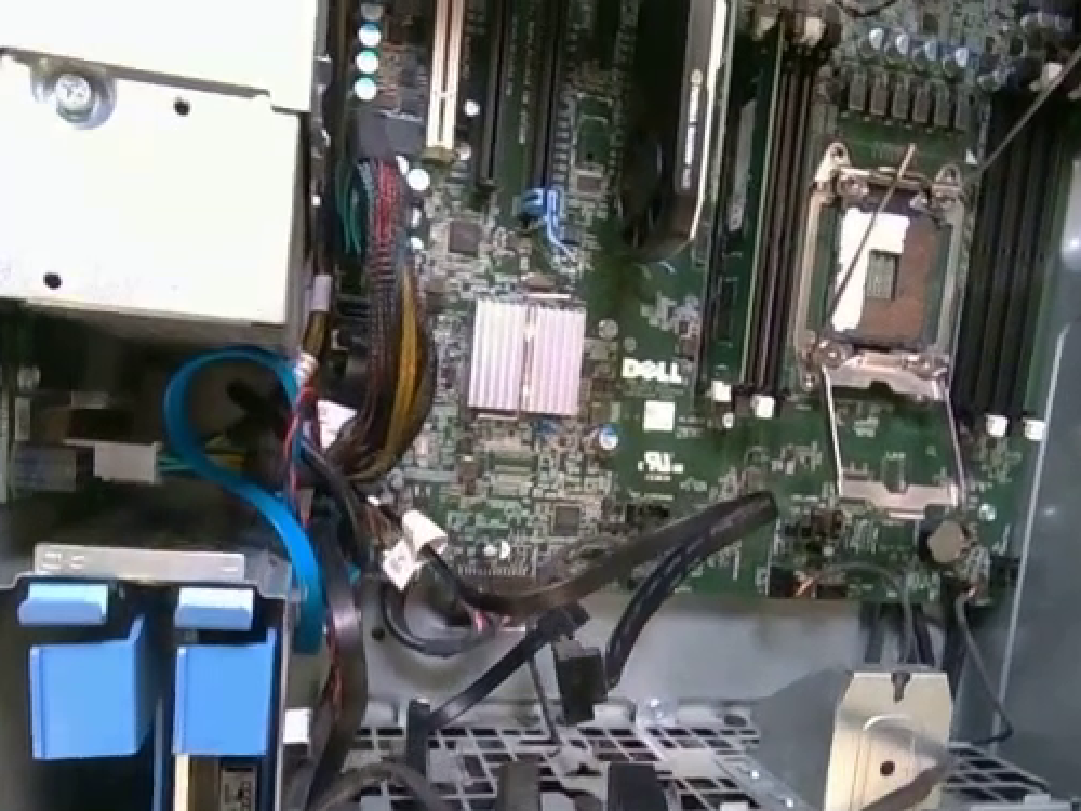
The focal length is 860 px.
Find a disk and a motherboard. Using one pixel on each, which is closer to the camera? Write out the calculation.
Disk: pixel (135, 693), depth ≈ 19.2 cm
Motherboard: pixel (673, 414), depth ≈ 35.4 cm
Comparison: 19.2 < 35.4
Closer: disk
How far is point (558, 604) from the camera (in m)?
0.33
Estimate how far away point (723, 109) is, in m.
0.27
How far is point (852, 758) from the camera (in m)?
0.30
